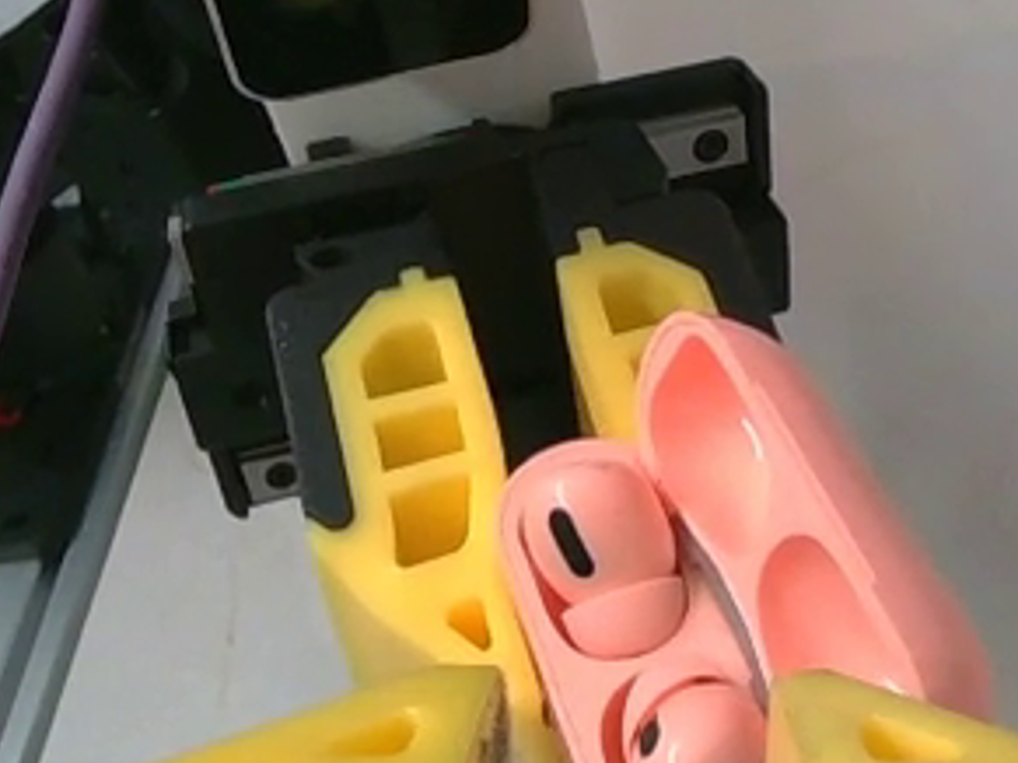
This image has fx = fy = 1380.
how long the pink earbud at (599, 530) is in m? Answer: 0.020
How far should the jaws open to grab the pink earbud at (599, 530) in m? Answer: 0.014
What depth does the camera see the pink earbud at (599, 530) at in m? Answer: 0.141
